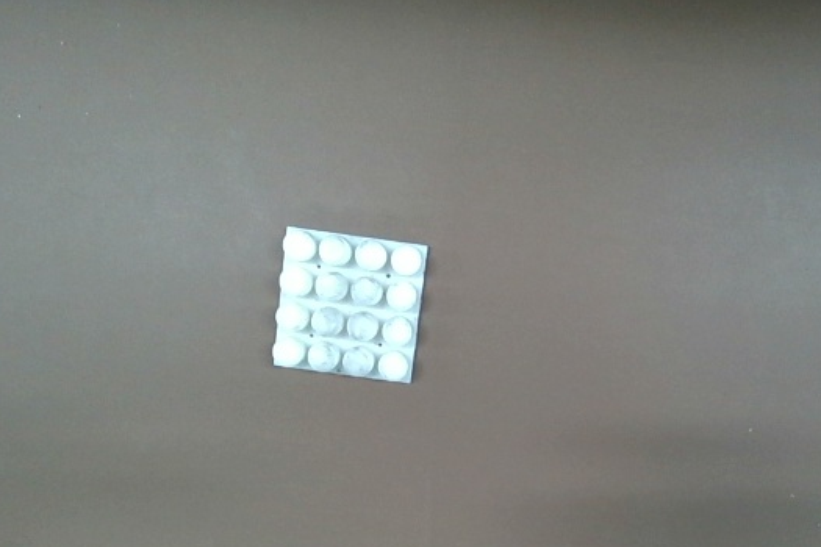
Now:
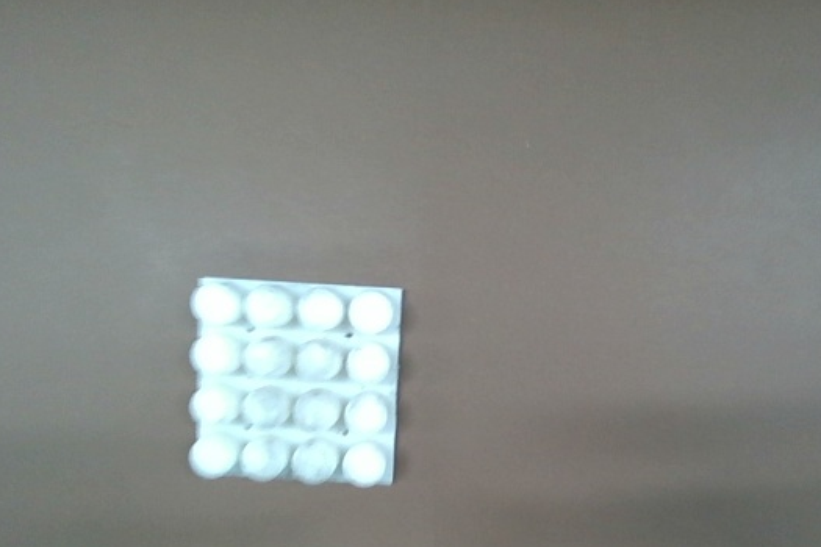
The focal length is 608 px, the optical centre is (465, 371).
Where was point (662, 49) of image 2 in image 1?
[624, 90]
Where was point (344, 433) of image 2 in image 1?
[380, 344]
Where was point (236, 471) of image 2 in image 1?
[303, 364]
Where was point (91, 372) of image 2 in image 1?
[203, 288]
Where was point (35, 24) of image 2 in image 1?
[184, 38]
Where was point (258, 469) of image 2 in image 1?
[319, 363]
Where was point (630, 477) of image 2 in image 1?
[578, 392]
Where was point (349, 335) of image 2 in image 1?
[389, 275]
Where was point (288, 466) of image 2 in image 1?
[339, 363]
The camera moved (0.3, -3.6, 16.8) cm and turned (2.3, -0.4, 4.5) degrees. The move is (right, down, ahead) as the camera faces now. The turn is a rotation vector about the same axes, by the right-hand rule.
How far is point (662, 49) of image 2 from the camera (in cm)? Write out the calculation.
Match in image 1: (624, 90)
Lens distortion: small
Without the rotation = (624, 90) rotated by (-2.3, 0.4, -4.5) degrees = (604, 107)
Parallax in x = 604 - 662 = -58 px
Pixels from centre = 604 - 465 = 139 px
Depth = (focal length · move right - pixels from centre · move ahead) / parallax = (608 · 0.3 - 139 · 16.8) / (-58) = (182.4 - 2335.2) / (-58) = -2152.8 / (-58) = 37.1 cm
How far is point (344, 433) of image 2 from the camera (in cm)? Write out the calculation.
Match in image 1: (380, 344)
Lens distortion: small
Without the rotation = (380, 344) rotated by (-2.3, 0.4, -4.5) degrees = (383, 375)
Parallax in y = 375 - 433 = -58 px
Pixels from centre = 375 - 371 = 4 px
Depth = (focal length · move down - pixels from centre · move ahead) / parallax = (608 · (-3.6) - 4 · 16.8) / (-58) = (-2188.8 - 67.2) / (-58) = -2256 / (-58) = 38.9 cm
